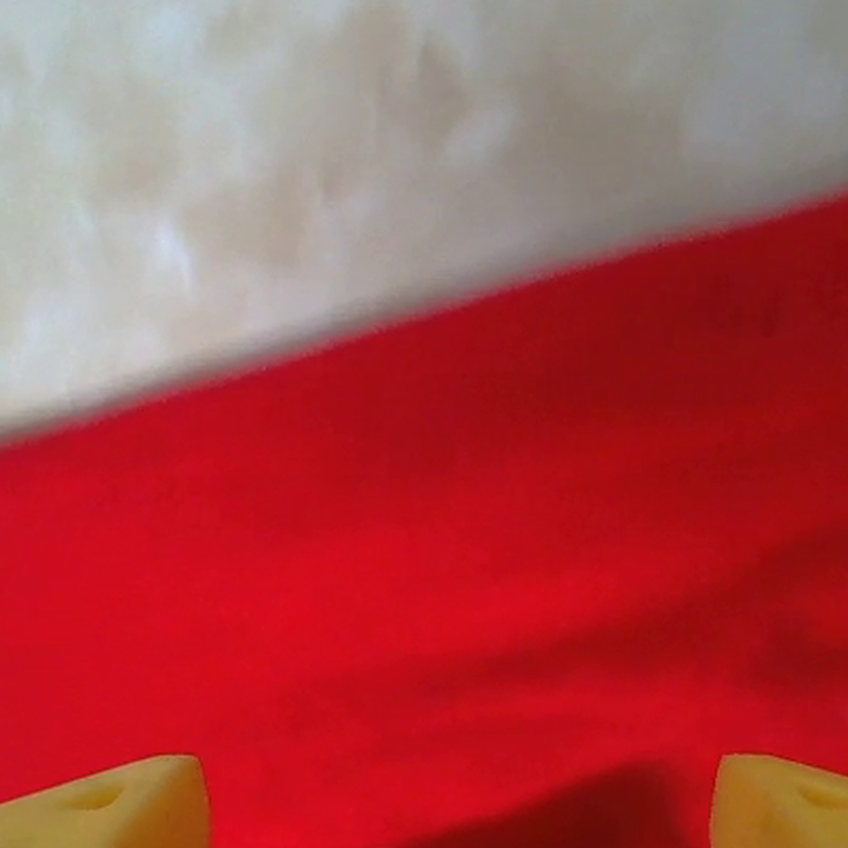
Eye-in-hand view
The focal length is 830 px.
How deep is the red cloth at column 463, row 579 relative to the fingertips, in the gripper's pointing direction? Roughly is fine. Spell it out. Seventy-four millimetres
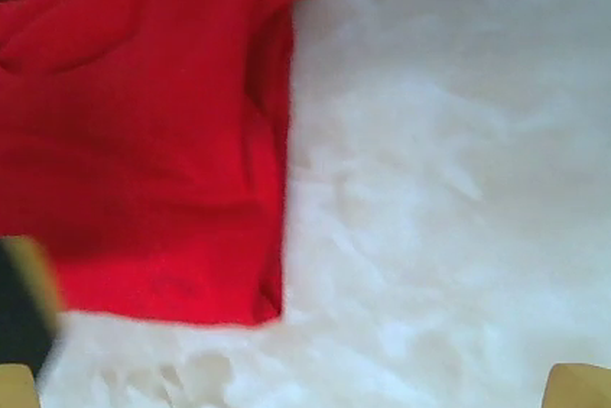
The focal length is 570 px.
How deep is the red cloth at column 100, row 113 relative to the fingertips, in the gripper's pointing direction? Roughly is fine. Spell it out. One hundred sixty-four millimetres
